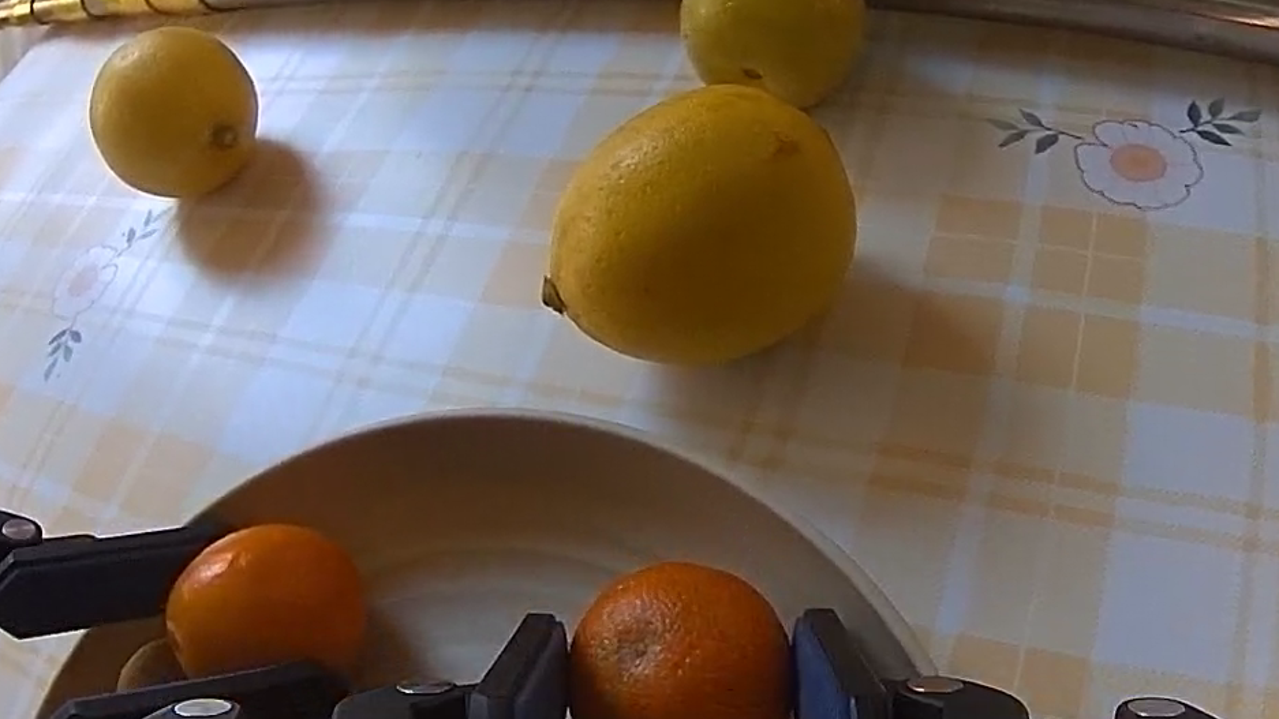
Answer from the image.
Input: Can I get the width of the lemon seen at x=709, y=223?
Output: Probably around 2.2 in.
Input: I'd like to know the distance between the yellow-green round fruit seen at x=769, y=0 and the lemon seen at x=709, y=223.
Output: I'd say 3.1 in.
Input: Which one is more in the foreground, the lemon seen at x=709, y=223 or the yellow-green round fruit seen at x=769, y=0?
Output: The closer one is the lemon.
